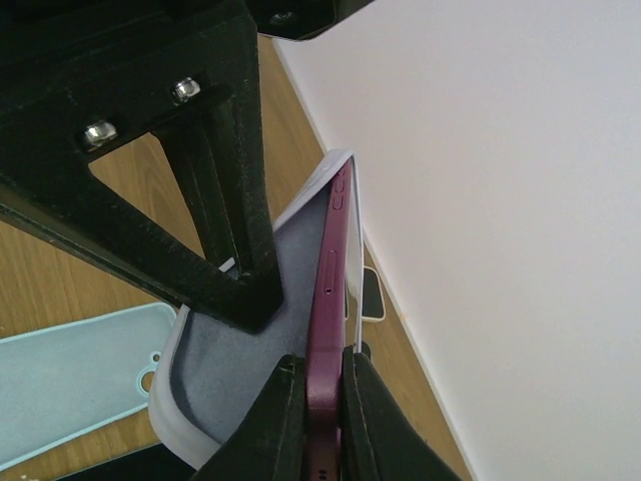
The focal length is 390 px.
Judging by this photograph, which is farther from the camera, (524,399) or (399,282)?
(399,282)

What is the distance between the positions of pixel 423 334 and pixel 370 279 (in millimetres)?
121

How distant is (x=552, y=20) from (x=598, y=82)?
0.279 ft

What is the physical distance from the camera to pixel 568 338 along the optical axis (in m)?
0.440

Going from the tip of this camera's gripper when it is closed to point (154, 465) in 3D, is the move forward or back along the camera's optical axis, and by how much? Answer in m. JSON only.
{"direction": "forward", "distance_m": 0.181}

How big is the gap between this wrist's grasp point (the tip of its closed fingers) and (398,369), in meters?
0.442

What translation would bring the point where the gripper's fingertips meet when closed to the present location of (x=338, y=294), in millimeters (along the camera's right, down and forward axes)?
(4, -20, 5)

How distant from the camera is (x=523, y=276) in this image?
1.527 ft

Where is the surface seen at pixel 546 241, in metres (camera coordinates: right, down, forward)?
(0.256, -0.001, 0.445)

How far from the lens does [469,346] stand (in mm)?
521

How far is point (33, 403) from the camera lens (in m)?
0.251

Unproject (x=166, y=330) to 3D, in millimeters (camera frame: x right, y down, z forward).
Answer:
(-131, 74, 330)

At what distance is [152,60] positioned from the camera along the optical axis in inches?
2.89

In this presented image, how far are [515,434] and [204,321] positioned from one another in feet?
1.722

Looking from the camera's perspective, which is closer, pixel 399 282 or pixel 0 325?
pixel 0 325

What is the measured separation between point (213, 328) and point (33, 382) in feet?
0.753

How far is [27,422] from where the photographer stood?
9.65 inches

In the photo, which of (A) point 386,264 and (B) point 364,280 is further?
(A) point 386,264

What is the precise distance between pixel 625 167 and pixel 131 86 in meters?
0.466

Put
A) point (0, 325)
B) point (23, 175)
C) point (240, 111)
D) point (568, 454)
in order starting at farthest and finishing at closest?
point (568, 454)
point (0, 325)
point (240, 111)
point (23, 175)

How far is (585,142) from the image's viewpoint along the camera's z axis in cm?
40.8

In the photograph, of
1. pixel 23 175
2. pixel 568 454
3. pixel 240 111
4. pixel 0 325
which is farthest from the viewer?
pixel 568 454

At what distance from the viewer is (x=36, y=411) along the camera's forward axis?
250 millimetres

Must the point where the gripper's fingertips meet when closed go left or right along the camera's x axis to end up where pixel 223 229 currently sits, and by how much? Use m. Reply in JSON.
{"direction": "left", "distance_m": 0.029}

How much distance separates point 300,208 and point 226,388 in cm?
6.5

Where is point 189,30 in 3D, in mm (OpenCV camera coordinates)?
(-27, -43, 78)

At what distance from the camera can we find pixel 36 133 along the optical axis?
0.201ft
